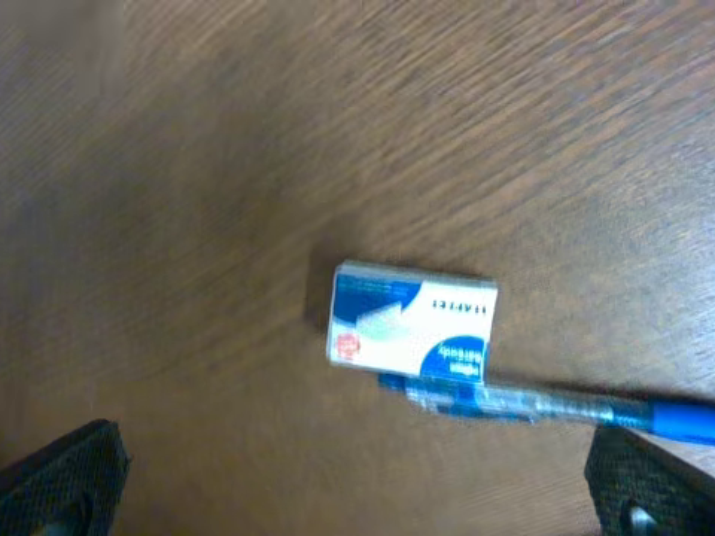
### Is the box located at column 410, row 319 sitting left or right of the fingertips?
right

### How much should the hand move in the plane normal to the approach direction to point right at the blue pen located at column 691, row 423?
right: 10.6 cm / down: 3.7 cm

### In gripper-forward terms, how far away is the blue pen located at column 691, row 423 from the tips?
~4.6 cm

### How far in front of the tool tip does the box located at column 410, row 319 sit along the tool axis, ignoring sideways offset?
~6.2 cm

